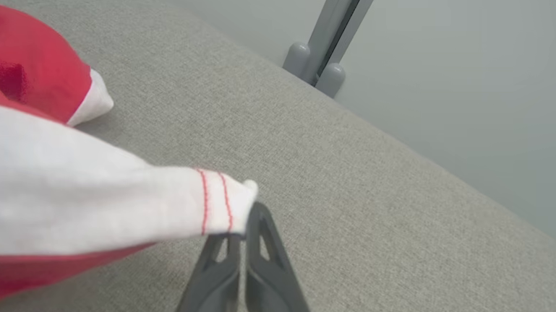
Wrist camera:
Of the two, point (411, 157) and point (497, 286), which is closest to the camera?
point (497, 286)
How far is point (364, 77) from me, looking through this camera, in centimetres? Round it. Digits only.
64
What's the distance from my viewpoint to point (549, 133), in centimetres? Round it. Digits only.
55
Looking at this photo, what's the depth of point (291, 187), in centimetres? Round it. Digits only.
23
As seen in the photo, which lies farther from the camera: point (32, 143) or point (77, 68)?
point (77, 68)
Between point (497, 286) and point (364, 77), how far is it, in centimetres? Round it. Digits only.
46
Roughly how far is point (77, 68) from point (291, 187) in the actual scene, in centimetres? Round it. Digits only.
14
